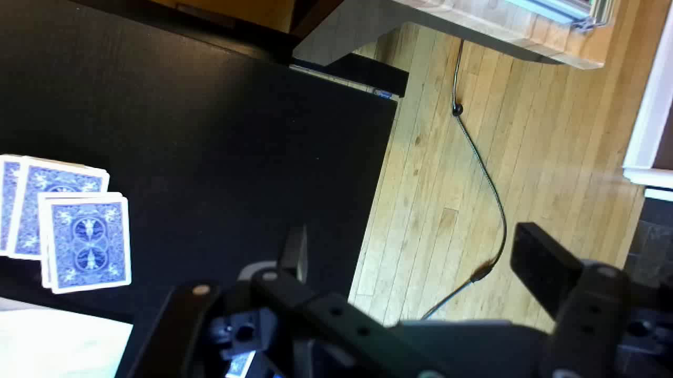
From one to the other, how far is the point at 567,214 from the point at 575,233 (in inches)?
3.84

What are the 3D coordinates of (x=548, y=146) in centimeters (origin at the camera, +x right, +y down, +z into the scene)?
(78.1, -17.0, 144.3)

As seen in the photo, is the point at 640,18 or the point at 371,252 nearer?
the point at 371,252

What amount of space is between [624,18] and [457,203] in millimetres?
957

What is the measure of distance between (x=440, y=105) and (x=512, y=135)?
1.042 feet

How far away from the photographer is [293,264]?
12.5cm

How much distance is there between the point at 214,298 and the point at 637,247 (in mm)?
2103

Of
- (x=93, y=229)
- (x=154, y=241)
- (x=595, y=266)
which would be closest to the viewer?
(x=595, y=266)

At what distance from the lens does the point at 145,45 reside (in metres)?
0.35

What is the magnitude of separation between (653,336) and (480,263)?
142.1 cm

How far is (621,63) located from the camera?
58.37 inches

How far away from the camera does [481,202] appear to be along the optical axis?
1395mm

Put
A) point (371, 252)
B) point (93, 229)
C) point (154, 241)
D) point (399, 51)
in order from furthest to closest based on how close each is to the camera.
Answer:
point (371, 252)
point (399, 51)
point (154, 241)
point (93, 229)

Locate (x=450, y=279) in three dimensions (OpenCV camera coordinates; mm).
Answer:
(409, 323, 1417)

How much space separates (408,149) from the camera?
4.170ft

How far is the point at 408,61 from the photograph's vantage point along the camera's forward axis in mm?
1216

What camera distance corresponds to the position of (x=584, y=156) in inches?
59.32

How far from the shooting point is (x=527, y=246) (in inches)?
5.81

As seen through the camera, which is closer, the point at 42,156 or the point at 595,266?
the point at 595,266

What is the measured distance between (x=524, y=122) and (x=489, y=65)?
0.25 m

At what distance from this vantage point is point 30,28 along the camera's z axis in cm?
32.3

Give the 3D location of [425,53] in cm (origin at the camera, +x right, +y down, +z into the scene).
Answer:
(27.4, -44.1, 122.8)

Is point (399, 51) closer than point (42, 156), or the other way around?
point (42, 156)
